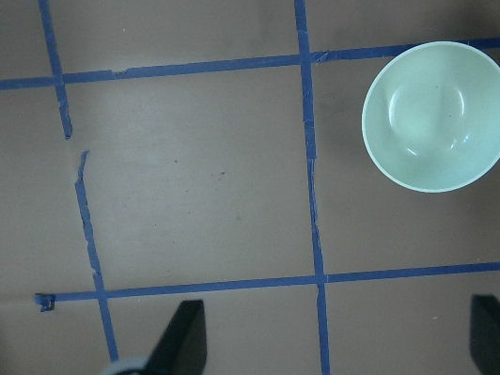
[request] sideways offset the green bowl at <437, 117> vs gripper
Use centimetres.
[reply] It comes to 12.3 centimetres to the right.
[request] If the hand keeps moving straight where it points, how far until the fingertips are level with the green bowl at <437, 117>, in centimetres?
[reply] Approx. 28.9 centimetres.
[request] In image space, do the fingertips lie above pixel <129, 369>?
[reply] Yes.
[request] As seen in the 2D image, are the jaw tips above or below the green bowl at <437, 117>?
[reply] In the 2D image, the jaw tips are below the green bowl at <437, 117>.
